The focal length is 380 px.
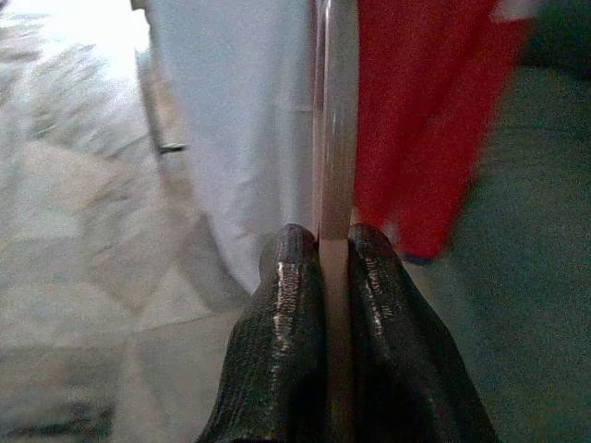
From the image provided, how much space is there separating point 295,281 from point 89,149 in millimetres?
1137

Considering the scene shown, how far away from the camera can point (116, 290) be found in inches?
31.43

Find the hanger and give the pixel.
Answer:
(333,121)

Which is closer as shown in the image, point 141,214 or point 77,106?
point 141,214

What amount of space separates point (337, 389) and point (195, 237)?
0.835 meters

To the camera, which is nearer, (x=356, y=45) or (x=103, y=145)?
(x=356, y=45)

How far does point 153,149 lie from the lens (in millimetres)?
1039

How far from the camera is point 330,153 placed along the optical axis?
0.082 m

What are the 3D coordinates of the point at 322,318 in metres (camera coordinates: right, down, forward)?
(0.005, 0.018, 0.070)

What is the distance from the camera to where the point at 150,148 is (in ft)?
3.424

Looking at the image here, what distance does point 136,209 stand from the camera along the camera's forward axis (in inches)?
35.96

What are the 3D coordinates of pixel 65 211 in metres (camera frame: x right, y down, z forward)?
(-0.558, -0.020, 0.903)

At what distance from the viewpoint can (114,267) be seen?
2.713 feet

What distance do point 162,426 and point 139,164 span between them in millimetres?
649

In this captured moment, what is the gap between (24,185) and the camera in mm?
946

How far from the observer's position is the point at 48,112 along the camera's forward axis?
1129 millimetres

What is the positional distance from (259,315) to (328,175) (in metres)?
0.034

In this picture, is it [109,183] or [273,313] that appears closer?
[273,313]
